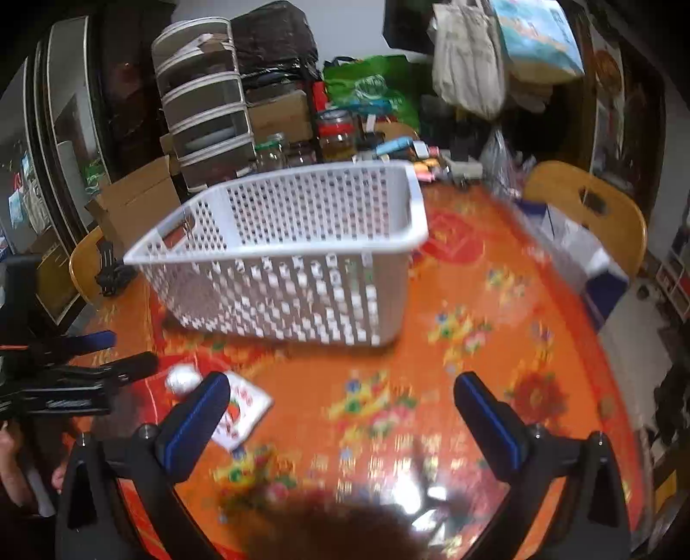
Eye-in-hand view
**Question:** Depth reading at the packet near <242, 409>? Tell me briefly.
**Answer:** Roughly 20.5 cm from the viewpoint.

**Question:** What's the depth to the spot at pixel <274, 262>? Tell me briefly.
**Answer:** Approximately 17.8 cm.

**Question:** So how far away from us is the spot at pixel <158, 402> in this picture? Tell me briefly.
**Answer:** 22.5 cm or so.

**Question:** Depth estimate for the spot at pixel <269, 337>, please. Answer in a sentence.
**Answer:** The camera is 26.0 cm from the spot at pixel <269, 337>.

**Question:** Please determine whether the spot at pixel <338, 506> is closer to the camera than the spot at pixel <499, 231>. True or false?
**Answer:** True.

